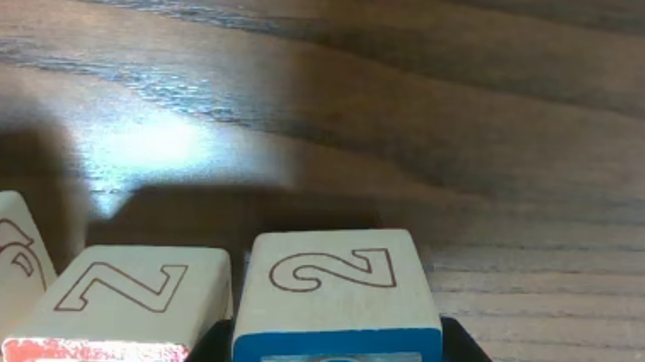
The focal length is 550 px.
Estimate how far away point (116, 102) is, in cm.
10.2
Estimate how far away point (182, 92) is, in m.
0.10
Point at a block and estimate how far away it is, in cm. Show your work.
Pixel: (339, 333)
Endpoints: (233, 351), (441, 347)
Apparent size = √((441 - 233)² + (351 - 347)²) = 208 px
Real size ≈ 2.9 cm
Depth = focal length × real size / apparent size = 550 × 2.9 / 208 = 7.7 cm
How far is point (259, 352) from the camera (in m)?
0.08
